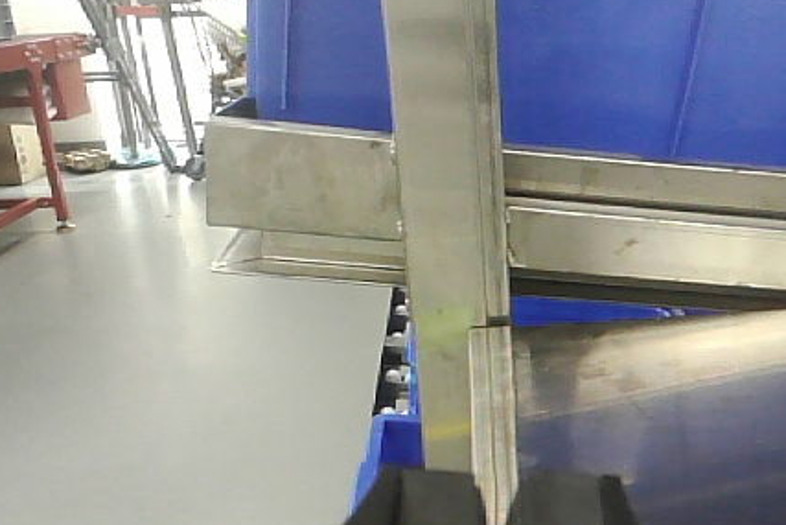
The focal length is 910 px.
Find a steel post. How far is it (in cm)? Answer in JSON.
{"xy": [437, 170], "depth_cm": 53.4}
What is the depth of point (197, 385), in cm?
224.2
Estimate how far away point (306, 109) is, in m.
0.64
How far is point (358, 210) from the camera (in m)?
0.59
